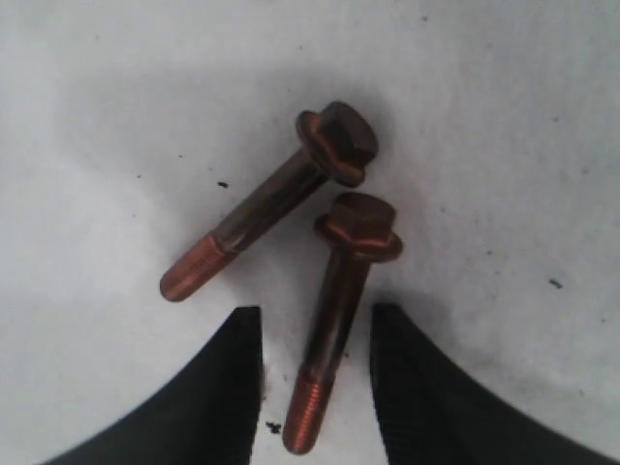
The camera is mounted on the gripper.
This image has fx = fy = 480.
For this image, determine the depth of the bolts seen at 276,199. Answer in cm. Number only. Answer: 10.7
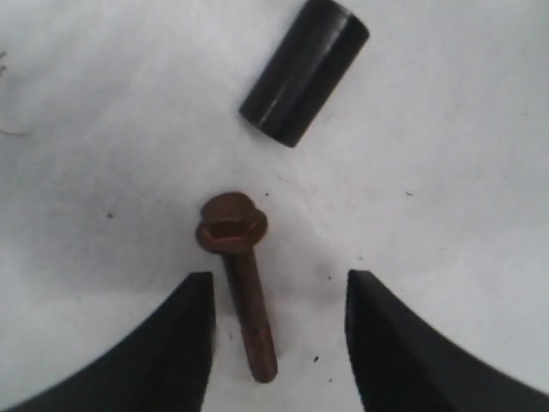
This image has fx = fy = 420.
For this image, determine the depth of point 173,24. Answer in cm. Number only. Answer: 10.3
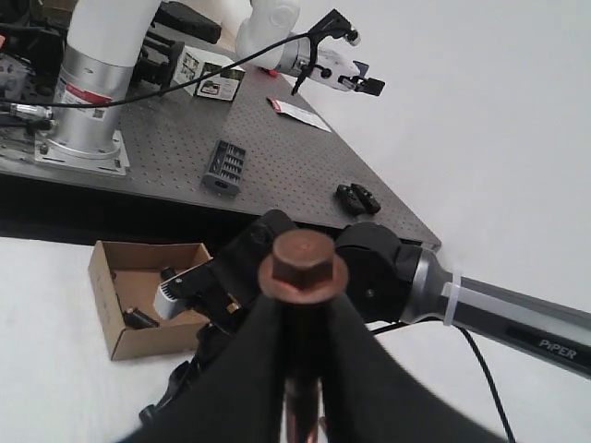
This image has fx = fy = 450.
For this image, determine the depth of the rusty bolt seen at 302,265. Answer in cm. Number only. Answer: 9.0
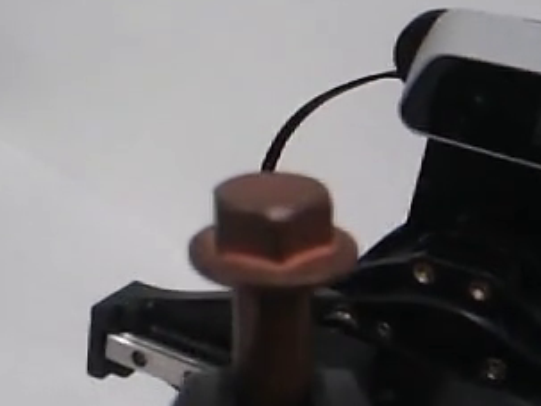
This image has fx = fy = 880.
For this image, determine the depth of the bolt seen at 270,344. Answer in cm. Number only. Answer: 10.2
